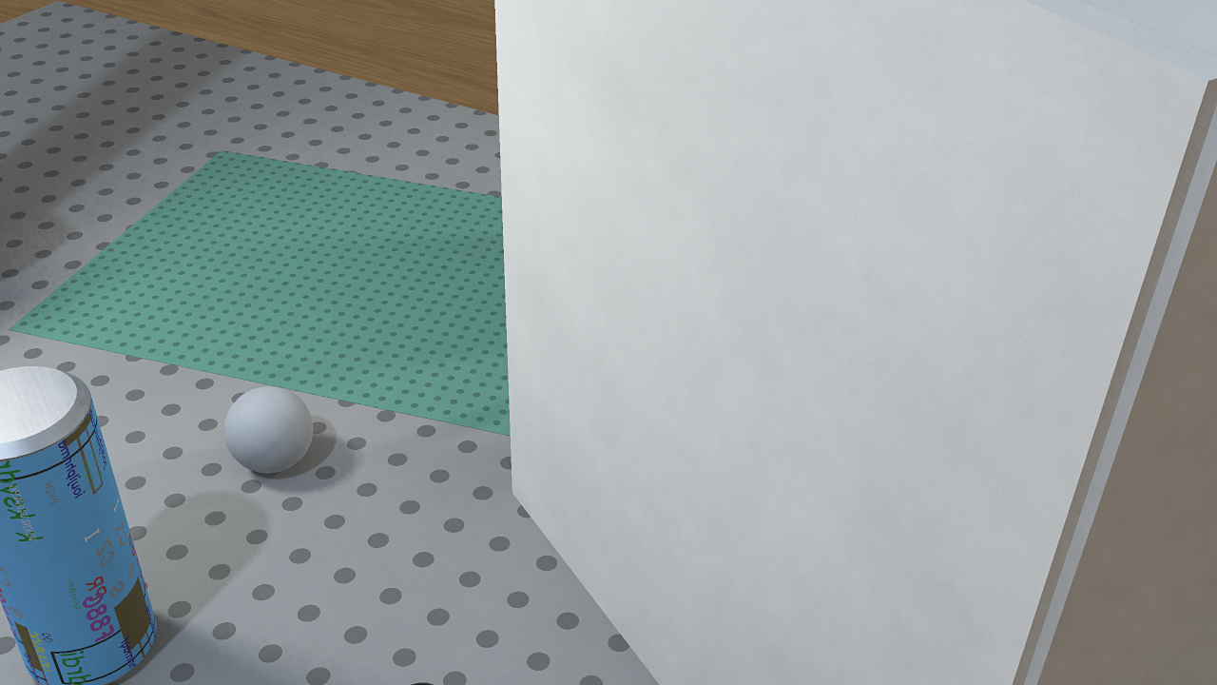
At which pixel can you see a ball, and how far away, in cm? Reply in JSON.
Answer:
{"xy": [268, 429], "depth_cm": 59.8}

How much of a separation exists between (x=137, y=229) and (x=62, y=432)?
39.4 centimetres

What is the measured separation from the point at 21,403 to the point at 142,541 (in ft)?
0.486

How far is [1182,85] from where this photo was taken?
0.226 metres

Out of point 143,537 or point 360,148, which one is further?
point 360,148

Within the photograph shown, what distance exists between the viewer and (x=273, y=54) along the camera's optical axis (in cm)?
333.3

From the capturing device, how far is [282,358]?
70.1cm

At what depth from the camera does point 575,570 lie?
0.570 meters

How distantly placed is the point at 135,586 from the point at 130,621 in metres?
0.015

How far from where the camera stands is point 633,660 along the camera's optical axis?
533 mm

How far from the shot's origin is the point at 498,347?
0.713m

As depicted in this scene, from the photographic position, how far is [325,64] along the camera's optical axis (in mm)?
3290

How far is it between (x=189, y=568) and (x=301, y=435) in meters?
0.081

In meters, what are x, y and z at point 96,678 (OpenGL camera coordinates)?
(-0.209, -0.137, -0.508)

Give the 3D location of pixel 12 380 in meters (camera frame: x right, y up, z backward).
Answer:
(-0.222, -0.014, -0.465)

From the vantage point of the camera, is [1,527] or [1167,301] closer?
[1167,301]

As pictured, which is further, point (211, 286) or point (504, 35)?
point (211, 286)

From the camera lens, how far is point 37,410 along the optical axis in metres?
0.451
